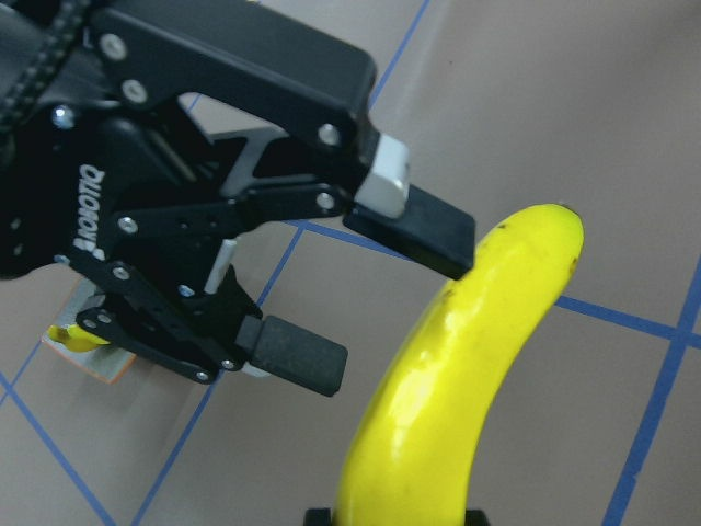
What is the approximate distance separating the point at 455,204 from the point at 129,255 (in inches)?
15.54

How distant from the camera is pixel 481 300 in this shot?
0.489 feet

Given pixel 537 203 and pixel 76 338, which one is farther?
pixel 76 338

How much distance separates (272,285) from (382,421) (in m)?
0.471

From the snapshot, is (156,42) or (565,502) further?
(565,502)

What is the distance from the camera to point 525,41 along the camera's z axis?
558mm

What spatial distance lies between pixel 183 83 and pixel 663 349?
37.5cm

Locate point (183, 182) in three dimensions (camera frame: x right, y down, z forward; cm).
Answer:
(-4.6, -2.2, 13.9)

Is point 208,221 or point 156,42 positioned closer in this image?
point 156,42

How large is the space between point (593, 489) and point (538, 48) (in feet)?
1.429

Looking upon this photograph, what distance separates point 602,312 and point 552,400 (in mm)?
79

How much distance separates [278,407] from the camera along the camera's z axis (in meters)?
0.514

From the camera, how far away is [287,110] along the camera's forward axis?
4.40 inches

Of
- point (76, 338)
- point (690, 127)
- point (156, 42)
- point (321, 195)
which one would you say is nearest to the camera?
point (156, 42)

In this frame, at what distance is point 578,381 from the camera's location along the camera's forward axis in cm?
38.1

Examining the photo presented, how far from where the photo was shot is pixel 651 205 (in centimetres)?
41.1

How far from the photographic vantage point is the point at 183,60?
4.28 inches

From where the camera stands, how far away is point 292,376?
20.0 centimetres

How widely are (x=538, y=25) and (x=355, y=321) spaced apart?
0.383 m

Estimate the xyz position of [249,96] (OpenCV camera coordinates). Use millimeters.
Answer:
(-22, -36, 112)

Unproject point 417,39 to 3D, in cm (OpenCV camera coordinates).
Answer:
(8.7, -28.7, 65.6)

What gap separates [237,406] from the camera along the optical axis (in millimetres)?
542

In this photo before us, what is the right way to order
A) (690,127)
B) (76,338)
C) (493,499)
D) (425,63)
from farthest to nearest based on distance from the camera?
1. (425,63)
2. (76,338)
3. (690,127)
4. (493,499)
